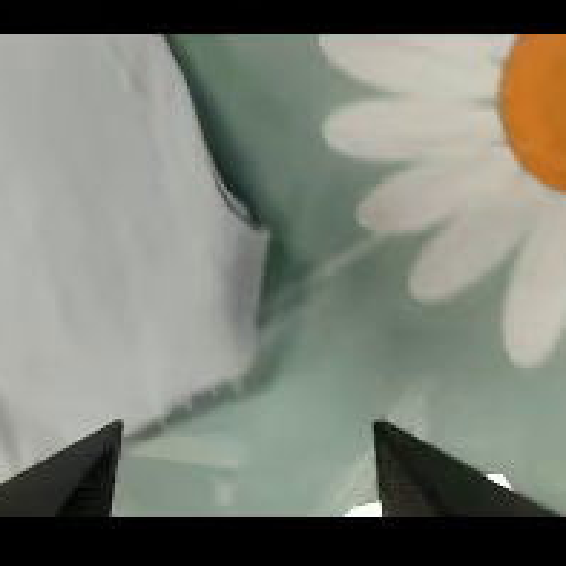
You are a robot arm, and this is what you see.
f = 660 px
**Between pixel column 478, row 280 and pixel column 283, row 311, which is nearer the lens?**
Pixel column 478, row 280

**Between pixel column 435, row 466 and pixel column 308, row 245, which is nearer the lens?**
Pixel column 435, row 466

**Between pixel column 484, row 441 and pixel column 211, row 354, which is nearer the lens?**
Pixel column 484, row 441

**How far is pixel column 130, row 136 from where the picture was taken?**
Approx. 215 millimetres

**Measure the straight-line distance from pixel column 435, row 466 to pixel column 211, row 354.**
Approx. 104 millimetres

